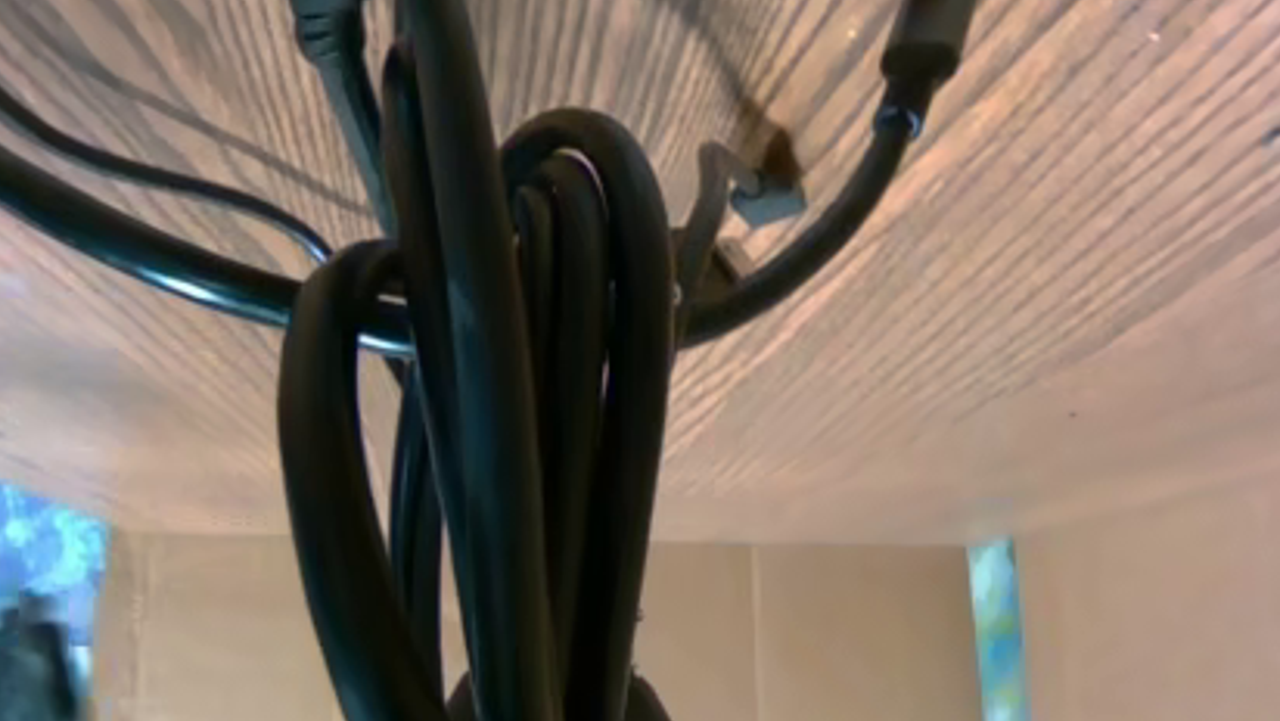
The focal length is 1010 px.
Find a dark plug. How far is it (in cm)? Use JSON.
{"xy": [942, 1], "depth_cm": 16.9}
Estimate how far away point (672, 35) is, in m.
0.189
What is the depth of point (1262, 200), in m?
0.250
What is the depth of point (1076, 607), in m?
0.811
